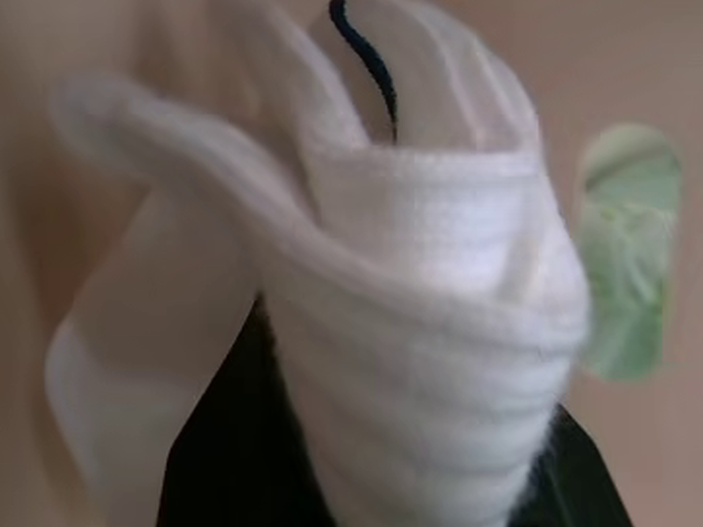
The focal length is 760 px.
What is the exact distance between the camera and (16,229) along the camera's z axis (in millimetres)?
128

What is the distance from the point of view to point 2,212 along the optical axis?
0.126 metres

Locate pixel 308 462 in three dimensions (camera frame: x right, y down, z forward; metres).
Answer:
(-0.003, 0.016, 0.061)

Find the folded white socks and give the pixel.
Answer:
[427,247]

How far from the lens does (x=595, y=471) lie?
2.55 inches

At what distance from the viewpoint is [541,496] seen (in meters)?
0.063

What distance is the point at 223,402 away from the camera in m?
0.063

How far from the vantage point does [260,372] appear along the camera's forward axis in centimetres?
6.4

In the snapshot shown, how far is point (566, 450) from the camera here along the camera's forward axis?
0.066 metres

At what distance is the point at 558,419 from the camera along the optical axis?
0.221 feet
